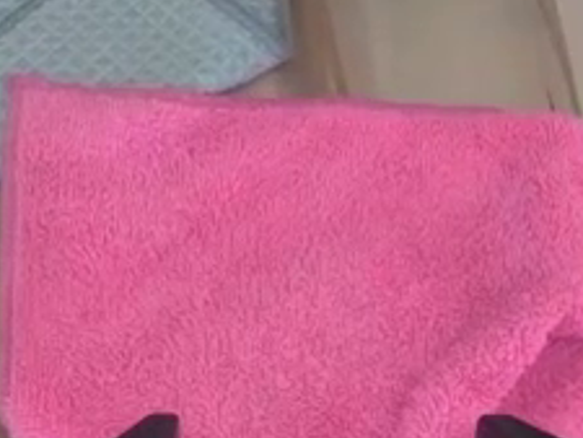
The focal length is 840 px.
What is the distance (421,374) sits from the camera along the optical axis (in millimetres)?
302

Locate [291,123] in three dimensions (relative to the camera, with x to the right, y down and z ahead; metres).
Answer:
(0.000, -0.036, 0.333)

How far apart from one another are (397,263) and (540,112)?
3.64 inches

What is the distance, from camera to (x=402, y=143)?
343 millimetres

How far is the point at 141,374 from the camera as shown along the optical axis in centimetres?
28.7

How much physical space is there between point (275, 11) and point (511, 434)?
27.2 centimetres

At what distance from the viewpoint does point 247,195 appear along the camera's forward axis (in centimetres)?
32.1

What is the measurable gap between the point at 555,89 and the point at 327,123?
0.105 metres

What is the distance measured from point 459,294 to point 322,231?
56 millimetres

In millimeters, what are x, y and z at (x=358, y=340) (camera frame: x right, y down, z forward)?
(24, 45, 307)

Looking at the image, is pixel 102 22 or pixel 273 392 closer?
pixel 273 392

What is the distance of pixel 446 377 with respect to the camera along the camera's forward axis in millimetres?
290

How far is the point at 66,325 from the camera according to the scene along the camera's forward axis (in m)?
0.289

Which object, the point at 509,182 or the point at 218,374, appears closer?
the point at 218,374

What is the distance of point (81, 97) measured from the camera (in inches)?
12.38

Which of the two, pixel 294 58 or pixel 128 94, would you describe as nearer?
pixel 128 94

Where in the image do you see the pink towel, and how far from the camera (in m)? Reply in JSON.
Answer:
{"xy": [377, 348], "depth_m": 0.308}

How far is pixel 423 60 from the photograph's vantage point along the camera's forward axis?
1.186ft
